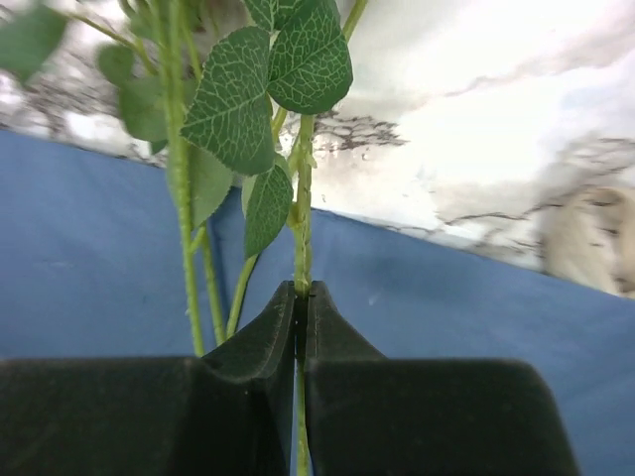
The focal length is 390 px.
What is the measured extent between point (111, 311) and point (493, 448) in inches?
9.92

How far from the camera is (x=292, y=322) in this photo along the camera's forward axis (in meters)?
0.103

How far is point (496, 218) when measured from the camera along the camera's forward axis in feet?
0.631

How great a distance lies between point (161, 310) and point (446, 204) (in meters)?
0.172

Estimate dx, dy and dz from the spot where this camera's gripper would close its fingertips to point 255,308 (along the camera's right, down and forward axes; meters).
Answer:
(-0.030, 0.019, 0.071)

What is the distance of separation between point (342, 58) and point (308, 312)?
0.087 meters

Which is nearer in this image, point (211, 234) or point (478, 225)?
point (478, 225)

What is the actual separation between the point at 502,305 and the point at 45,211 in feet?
0.867

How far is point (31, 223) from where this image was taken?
0.765ft

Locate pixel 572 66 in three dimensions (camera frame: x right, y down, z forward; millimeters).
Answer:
(115, -79, 174)

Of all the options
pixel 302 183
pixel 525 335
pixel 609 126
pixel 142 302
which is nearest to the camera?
pixel 302 183

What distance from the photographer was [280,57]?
0.126m

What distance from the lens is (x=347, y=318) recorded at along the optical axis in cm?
21.2

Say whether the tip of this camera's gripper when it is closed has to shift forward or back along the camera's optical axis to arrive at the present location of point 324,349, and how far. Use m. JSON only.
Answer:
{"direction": "back", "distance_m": 0.066}

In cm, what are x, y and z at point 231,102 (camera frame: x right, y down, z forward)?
(-2.3, -3.6, 10.2)

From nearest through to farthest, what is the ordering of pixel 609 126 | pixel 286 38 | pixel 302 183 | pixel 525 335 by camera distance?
1. pixel 286 38
2. pixel 302 183
3. pixel 609 126
4. pixel 525 335

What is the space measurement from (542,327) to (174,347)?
0.206 meters

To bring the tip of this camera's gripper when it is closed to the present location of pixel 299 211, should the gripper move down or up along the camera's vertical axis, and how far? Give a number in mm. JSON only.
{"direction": "up", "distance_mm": 30}

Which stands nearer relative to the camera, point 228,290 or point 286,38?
point 286,38

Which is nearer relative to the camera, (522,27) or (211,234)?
(522,27)

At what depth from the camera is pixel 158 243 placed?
22.2 centimetres

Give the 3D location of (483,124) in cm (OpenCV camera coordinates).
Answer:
(7.8, -5.5, 18.5)

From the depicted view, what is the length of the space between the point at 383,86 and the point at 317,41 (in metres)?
0.068

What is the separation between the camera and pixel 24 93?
0.217 meters

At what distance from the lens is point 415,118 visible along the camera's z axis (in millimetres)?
189

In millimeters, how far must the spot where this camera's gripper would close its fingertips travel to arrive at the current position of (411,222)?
78

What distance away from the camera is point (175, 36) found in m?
0.180
